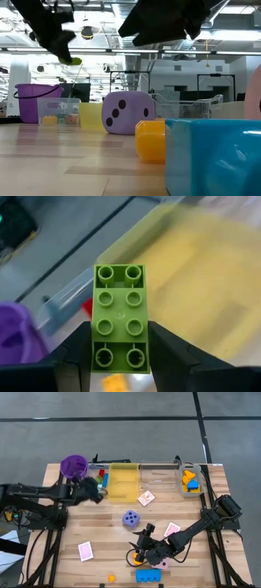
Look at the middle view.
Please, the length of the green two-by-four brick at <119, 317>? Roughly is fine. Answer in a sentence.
In real life, the green two-by-four brick at <119, 317> is about 0.06 meters long.
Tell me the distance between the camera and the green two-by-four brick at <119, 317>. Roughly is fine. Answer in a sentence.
Along the camera's viewing axis, the green two-by-four brick at <119, 317> is 0.10 meters out.
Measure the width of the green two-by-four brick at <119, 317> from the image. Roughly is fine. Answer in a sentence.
Measured across, the green two-by-four brick at <119, 317> comes to 0.03 meters.
